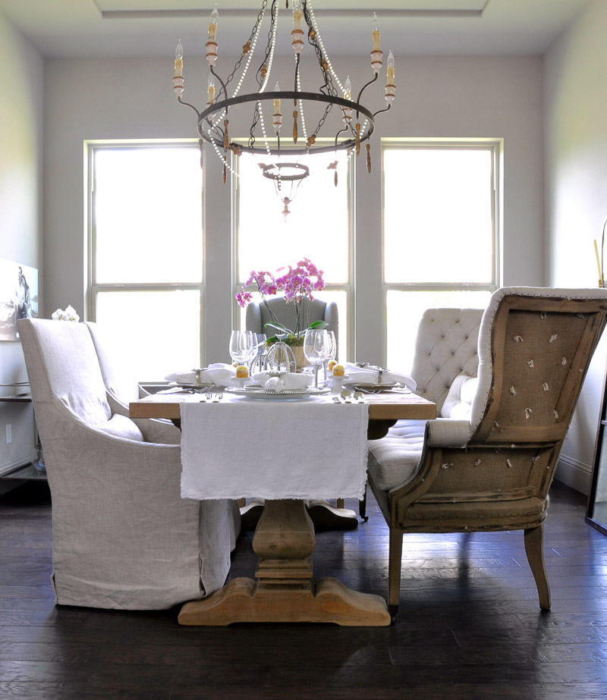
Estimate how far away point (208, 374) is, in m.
2.254
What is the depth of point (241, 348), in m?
2.152
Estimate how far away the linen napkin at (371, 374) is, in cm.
242.2
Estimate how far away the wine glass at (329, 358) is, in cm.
211.2
